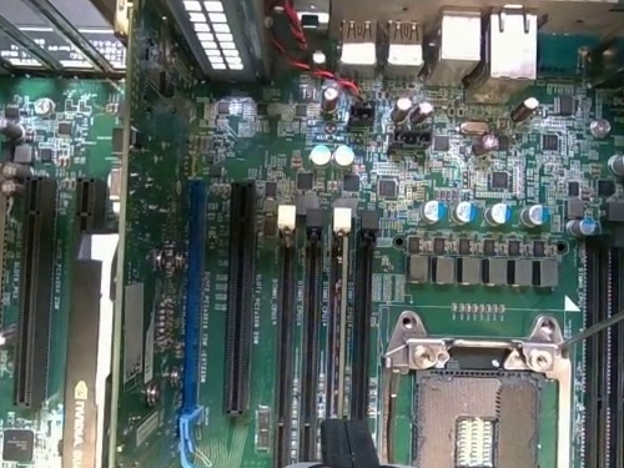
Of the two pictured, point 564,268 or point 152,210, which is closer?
point 152,210

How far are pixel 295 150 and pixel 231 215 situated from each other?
0.04 m

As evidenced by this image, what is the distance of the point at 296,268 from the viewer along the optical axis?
7.71 inches

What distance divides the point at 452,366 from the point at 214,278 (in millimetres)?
101

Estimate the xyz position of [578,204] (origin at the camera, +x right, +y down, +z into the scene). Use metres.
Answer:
(0.108, -0.012, 0.200)

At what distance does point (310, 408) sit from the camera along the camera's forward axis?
193mm

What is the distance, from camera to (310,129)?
0.20 metres

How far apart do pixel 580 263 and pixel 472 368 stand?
0.203ft

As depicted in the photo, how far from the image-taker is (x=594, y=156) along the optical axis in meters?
0.20

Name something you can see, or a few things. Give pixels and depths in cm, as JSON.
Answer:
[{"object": "black card", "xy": [91, 391], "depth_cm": 12.5}, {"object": "motherboard", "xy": [494, 141], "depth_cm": 19.1}]

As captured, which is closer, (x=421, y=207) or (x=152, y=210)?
(x=152, y=210)

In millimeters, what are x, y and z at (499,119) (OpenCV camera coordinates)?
(77, -47, 203)

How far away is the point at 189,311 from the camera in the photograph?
0.19 m

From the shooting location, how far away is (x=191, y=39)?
0.537 ft

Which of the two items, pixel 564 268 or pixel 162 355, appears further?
pixel 564 268

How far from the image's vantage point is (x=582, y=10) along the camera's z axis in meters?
0.18

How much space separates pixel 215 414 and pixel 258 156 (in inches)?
4.14

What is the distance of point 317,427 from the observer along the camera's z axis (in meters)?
0.19
